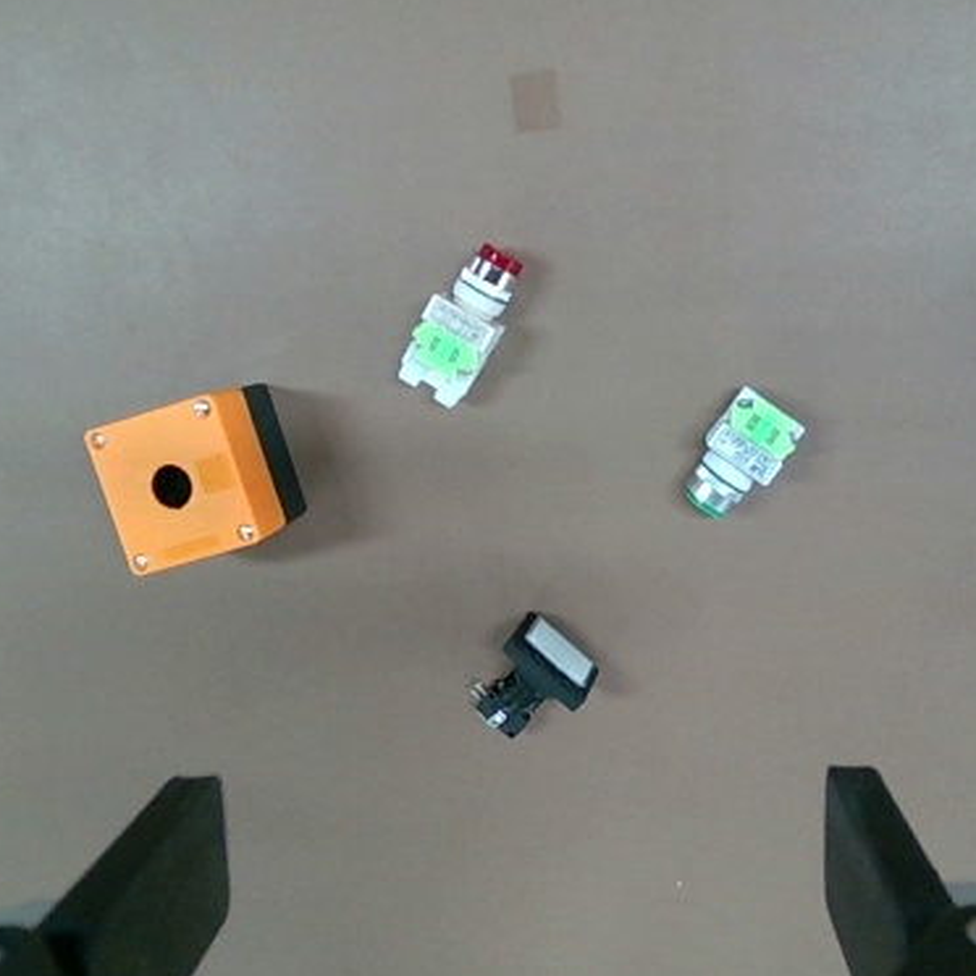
Q: Estimate the straight-line distance from the gripper tips to the orange box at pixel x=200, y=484. Give it in inches. Reply in plain English.
A: Close to 14.9 inches.
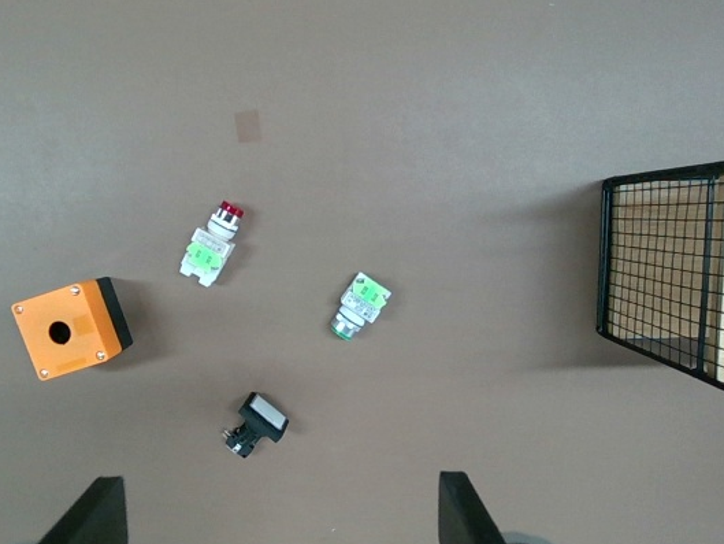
Q: Estimate the straight-line distance from the gripper tips to the orange box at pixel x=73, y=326. Give it in inches. Reply in plain English.
A: Close to 15.3 inches.
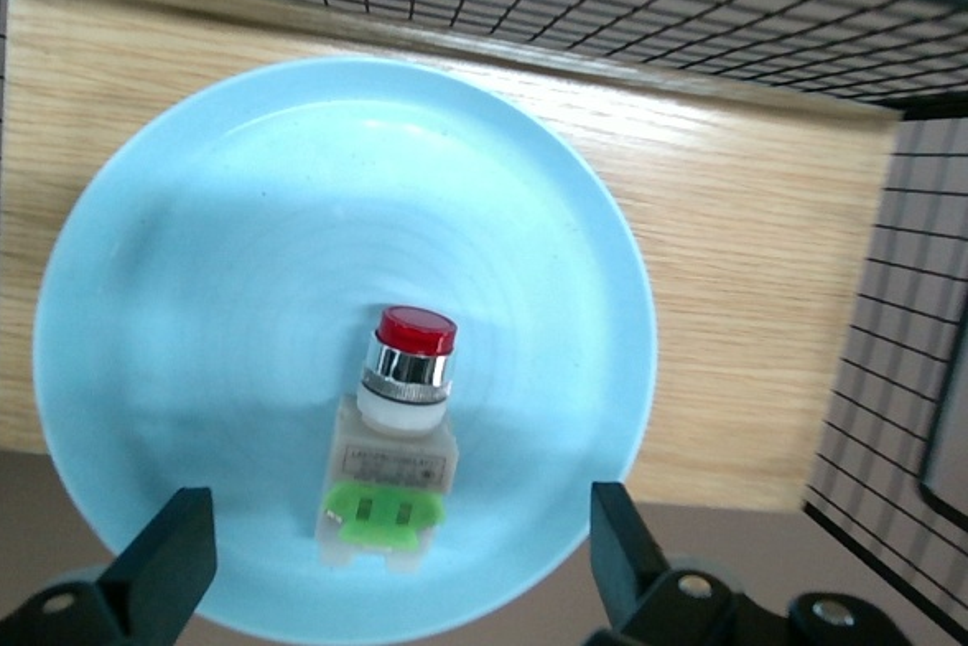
Q: Estimate the straight-line distance from the gripper tips to the plate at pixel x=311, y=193. Give it in inches. Reply in plain English.
A: Close to 3.7 inches.
